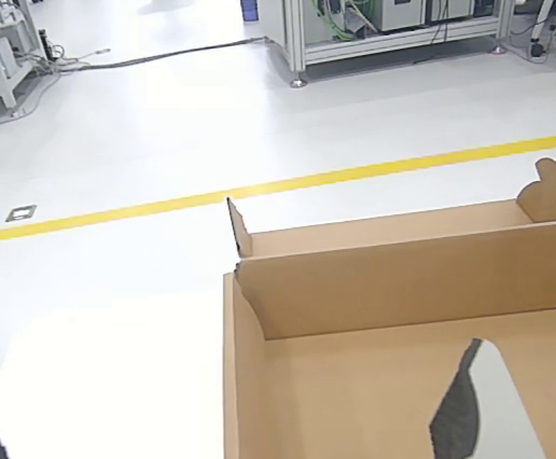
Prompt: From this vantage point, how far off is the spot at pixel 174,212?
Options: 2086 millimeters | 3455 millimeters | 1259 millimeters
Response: 2086 millimeters

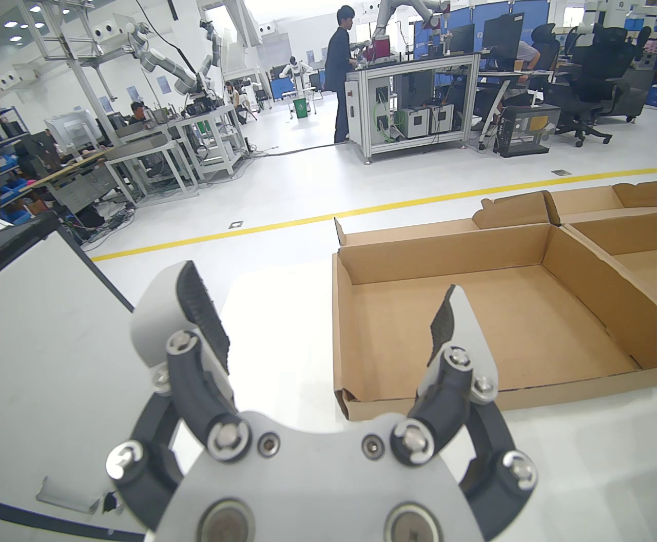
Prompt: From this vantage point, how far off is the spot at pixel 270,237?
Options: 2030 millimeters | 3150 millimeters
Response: 2030 millimeters

